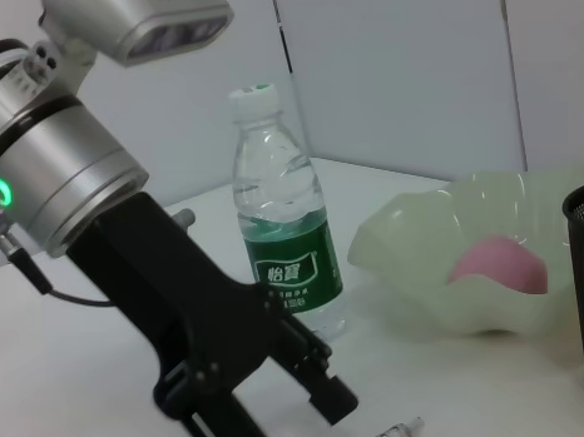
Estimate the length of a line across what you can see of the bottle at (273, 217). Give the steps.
Real size ≈ 5.7 cm
Endpoints: (239, 225), (324, 206)
Apparent size = √((324 - 239)² + (225 - 206)²) = 87 px
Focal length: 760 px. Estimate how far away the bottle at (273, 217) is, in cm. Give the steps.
Distance from the camera = focal length × real size / apparent size = 760 × 5.7 / 87 = 49.8 cm
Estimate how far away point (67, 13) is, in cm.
31.3
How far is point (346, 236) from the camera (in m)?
0.716
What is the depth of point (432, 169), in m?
0.825
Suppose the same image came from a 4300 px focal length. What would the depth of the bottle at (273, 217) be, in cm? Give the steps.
Distance from the camera = focal length × real size / apparent size = 4300 × 5.7 / 87 = 281.7 cm
